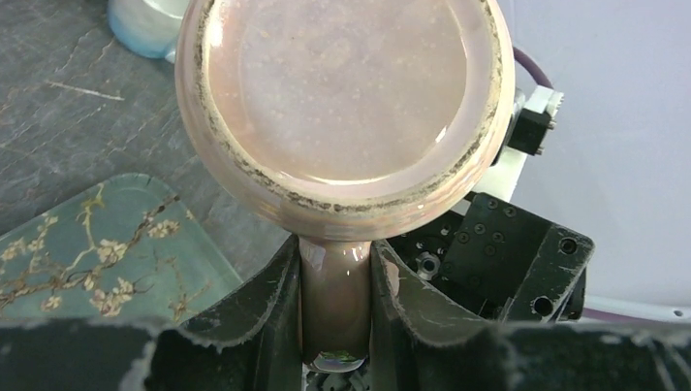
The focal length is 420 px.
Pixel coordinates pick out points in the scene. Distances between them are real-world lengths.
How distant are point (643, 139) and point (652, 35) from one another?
13.1 centimetres

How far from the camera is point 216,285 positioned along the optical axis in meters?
0.443

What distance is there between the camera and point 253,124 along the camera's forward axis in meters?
0.100

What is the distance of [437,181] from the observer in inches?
3.88

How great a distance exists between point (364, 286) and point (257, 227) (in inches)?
15.62

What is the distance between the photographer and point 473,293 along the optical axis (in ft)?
0.732

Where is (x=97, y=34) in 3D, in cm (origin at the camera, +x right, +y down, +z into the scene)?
(-26.5, -17.2, 43.9)

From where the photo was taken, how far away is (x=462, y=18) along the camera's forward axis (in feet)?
0.344

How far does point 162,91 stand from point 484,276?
40.7 cm

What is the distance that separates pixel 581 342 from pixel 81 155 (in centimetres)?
45.8

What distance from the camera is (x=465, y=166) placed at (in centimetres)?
10.0

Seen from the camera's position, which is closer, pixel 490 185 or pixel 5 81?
pixel 490 185

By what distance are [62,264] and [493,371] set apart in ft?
1.367

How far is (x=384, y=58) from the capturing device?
0.103 metres

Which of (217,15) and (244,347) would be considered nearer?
(244,347)

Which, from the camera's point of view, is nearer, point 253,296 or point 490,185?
point 253,296

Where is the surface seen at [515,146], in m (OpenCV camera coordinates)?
(0.094, -0.027, 0.231)

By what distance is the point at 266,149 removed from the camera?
0.099 meters

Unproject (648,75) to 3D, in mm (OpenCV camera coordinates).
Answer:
(364, -144, 499)

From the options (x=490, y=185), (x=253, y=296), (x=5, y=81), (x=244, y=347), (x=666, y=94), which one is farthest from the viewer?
(x=666, y=94)

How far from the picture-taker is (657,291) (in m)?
0.640

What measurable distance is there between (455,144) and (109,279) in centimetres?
38.0

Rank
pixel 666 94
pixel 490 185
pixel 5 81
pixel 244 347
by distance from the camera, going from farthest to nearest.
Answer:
pixel 666 94 > pixel 5 81 > pixel 490 185 > pixel 244 347
